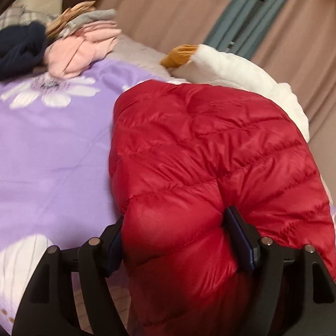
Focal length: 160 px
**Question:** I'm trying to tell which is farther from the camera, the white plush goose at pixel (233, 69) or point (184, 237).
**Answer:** The white plush goose at pixel (233, 69).

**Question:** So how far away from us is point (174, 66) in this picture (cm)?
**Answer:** 44 centimeters.

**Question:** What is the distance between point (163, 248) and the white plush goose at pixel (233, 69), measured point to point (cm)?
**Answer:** 46 centimeters.

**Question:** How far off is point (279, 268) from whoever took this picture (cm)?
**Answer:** 5 centimeters.

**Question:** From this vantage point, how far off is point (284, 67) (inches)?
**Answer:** 28 inches.

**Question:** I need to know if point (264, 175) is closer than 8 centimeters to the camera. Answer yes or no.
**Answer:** No.

